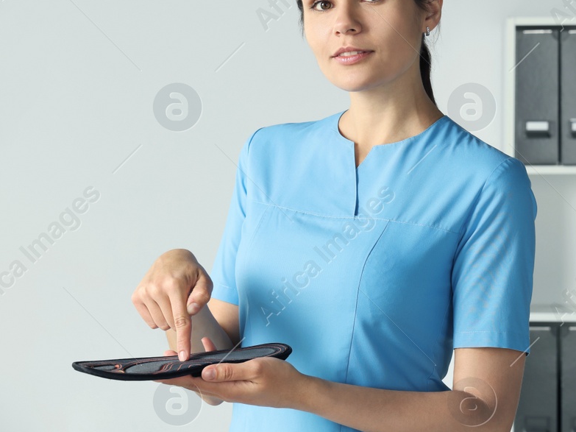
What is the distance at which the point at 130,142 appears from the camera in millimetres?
2464

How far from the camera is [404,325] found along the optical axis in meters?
0.99

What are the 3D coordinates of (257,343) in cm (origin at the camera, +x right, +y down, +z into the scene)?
(-4, 15, 106)

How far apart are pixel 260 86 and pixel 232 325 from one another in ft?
4.51

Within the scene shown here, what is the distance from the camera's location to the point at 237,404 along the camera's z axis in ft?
3.60

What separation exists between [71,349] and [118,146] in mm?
560

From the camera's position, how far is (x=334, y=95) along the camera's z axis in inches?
96.1

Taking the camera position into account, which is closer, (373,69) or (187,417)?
(373,69)

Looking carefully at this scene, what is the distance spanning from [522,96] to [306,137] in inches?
47.6

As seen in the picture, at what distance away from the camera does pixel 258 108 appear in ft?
8.03

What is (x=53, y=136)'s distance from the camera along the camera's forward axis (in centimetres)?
247

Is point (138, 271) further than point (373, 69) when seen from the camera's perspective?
Yes

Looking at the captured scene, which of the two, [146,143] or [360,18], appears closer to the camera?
[360,18]

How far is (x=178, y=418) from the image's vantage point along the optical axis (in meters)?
2.44

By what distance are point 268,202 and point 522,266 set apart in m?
0.33

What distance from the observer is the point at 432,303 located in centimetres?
100

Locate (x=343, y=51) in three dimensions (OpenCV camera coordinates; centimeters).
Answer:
(6, -18, 101)

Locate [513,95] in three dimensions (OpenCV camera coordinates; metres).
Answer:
(0.55, -0.29, 2.19)

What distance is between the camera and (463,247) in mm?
1008

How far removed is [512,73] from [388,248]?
1292mm

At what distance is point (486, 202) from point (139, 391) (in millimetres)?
1627
